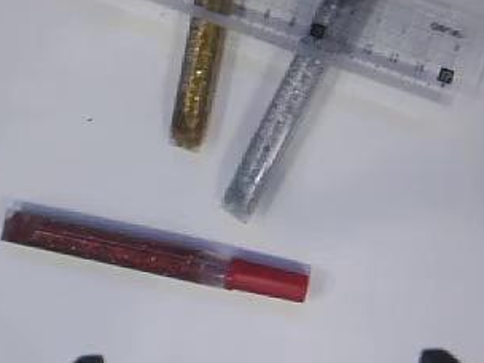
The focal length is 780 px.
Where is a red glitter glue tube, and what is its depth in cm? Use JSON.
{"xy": [97, 241], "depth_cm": 32.3}
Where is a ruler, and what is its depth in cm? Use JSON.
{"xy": [427, 48], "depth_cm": 30.0}
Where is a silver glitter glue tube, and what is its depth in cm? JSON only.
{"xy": [331, 21], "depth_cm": 29.8}
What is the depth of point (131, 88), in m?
0.322
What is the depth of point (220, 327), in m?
0.332
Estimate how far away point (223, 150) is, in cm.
32.0
